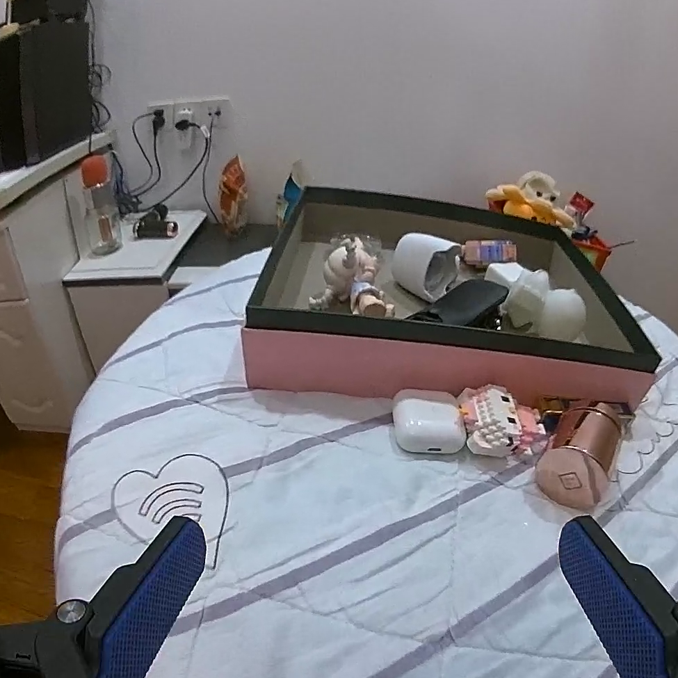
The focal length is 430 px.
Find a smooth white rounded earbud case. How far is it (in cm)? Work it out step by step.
Position in the image: (430, 421)
Endpoints: (393, 422), (463, 422)
Apparent size = 463 - 393 = 70 px
Real size ≈ 4.1 cm
Distance from the camera = focal length * real size / apparent size = 430 * 4.1 / 70 = 25.2 cm
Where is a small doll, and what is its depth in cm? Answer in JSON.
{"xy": [350, 272], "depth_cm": 31.4}
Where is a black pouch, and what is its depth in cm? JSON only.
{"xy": [465, 301], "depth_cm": 33.4}
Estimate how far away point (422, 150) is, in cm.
107.9
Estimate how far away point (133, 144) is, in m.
0.951
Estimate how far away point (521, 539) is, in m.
0.212
